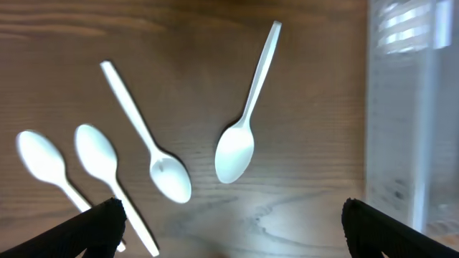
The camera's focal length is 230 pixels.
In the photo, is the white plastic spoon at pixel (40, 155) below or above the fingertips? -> Above.
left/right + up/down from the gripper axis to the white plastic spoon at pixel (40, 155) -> Left: 8.1 in; down: 2.5 in.
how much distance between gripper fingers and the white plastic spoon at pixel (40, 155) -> 10.1 in.
